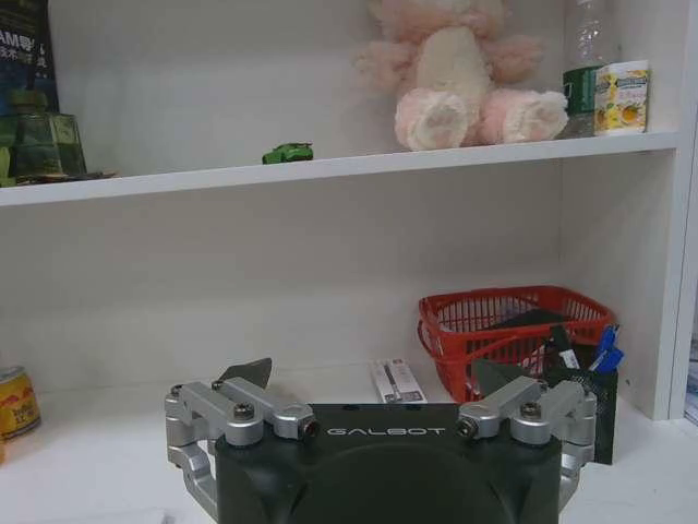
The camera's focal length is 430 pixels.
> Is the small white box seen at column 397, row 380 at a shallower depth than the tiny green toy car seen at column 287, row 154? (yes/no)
No
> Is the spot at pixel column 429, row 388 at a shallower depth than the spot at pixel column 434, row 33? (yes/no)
No
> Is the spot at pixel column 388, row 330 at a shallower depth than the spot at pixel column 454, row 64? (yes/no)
No
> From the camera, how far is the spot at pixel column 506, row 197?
69.5 cm
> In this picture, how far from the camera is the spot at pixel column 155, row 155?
66.2 cm
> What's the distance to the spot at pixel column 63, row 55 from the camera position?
62.6 cm
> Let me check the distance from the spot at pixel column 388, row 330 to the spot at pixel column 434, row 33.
45.3 cm
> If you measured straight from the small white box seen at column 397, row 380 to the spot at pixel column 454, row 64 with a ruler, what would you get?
43.8 cm
